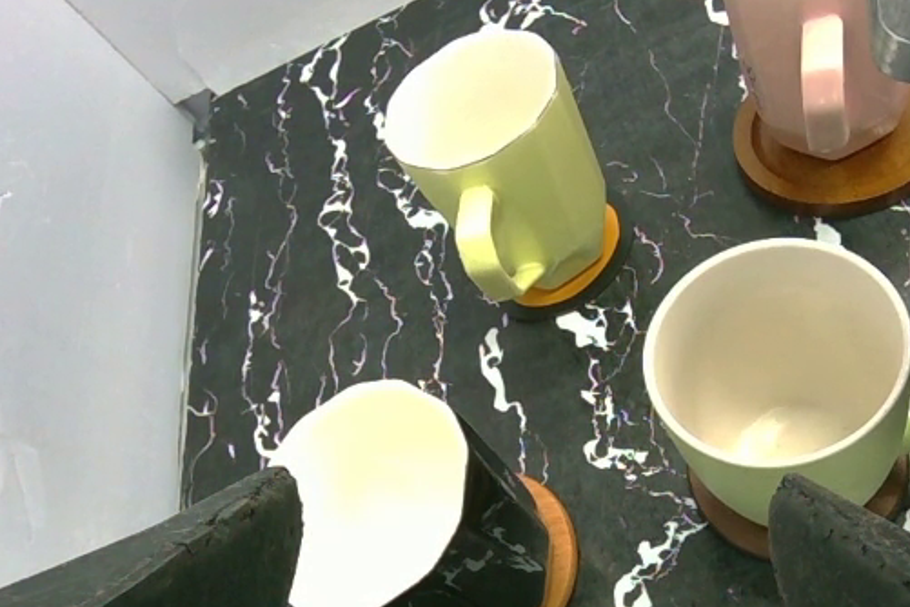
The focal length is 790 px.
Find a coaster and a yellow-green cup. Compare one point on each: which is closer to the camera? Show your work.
Coaster: at (845, 188), depth ≈ 37.6 cm
Yellow-green cup: at (487, 142), depth ≈ 33.8 cm
Comparison: 33.8 < 37.6
Closer to the camera: yellow-green cup
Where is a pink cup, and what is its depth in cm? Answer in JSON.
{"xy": [829, 100], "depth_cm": 29.2}
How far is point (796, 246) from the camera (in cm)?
25.5
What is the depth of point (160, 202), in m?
0.606
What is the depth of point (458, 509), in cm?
24.7
